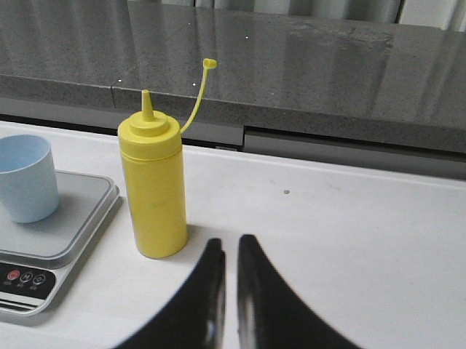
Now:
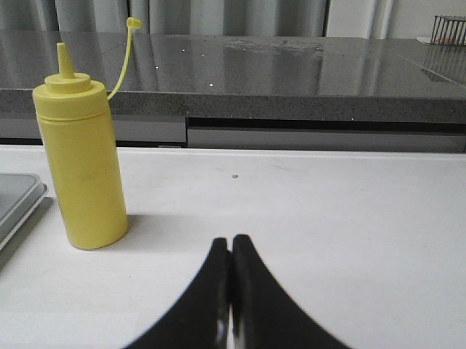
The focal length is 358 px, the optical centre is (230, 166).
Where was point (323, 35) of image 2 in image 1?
[397, 21]
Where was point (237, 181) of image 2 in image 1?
[288, 197]
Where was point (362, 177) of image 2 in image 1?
[414, 208]
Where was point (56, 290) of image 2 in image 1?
[126, 296]
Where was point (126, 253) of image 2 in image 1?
[184, 266]
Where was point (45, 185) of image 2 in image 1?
[117, 187]
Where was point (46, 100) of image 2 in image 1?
[130, 143]
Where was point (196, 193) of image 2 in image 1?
[249, 206]
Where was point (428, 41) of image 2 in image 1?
out of view
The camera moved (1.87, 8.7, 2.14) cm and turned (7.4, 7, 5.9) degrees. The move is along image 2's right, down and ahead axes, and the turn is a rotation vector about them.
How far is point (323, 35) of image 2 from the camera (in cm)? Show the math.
Same point in image 1: (397, 21)
Lens distortion: small
Corrected for the turn = (397, 21) rotated by (-7.4, -7, -5.9) degrees = (329, 65)
Disparity in y = 65 - 35 = 30 px
Pixels from centre = 65 - 166 = -101 px
Depth = (focal length * move down - pixels from centre * move ahead) / disparity = (358 * 8.7 - (-101) * 2.14) / 30 = (3114.6 - (-216.14)) / 30 = 3330.74 / 30 = 111.0 cm
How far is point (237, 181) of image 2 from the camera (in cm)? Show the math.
Same point in image 1: (288, 197)
Lens distortion: small
Corrected for the turn = (288, 197) rotated by (-7.4, -7, -5.9) degrees = (250, 240)
Disparity in y = 240 - 181 = 59 px
Pixels from centre = 240 - 166 = 74 px
Depth = (focal length * move down - pixels from centre * move ahead) / disparity = (358 * 8.7 - 74 * 2.14) / 59 = (3114.6 - 158.36) / 59 = 2956.24 / 59 = 50.1 cm
